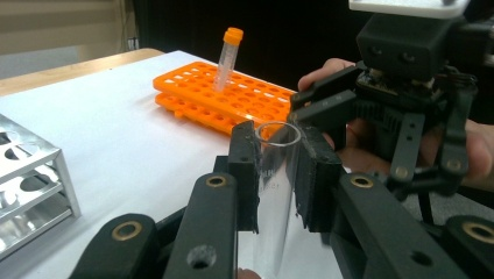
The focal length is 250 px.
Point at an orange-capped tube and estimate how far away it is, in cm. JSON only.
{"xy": [233, 34], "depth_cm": 32.4}
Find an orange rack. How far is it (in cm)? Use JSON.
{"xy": [253, 100], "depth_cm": 36.1}
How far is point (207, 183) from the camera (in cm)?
7.2
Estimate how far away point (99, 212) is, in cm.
23.1
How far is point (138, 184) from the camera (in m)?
0.265
